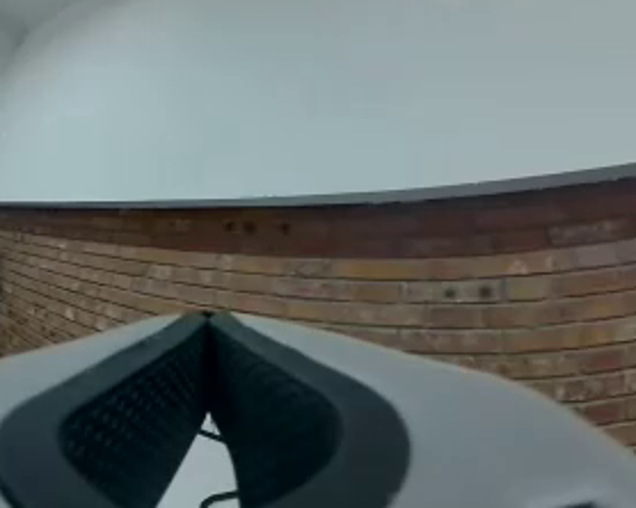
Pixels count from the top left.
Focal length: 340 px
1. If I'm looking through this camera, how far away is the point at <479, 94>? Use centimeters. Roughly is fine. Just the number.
79
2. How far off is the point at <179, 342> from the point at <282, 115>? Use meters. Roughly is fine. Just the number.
0.96
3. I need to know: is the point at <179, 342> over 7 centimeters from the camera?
yep
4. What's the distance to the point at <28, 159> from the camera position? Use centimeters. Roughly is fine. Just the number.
139
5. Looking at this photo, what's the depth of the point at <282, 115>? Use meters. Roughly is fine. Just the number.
0.95
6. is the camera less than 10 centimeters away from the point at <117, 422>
yep
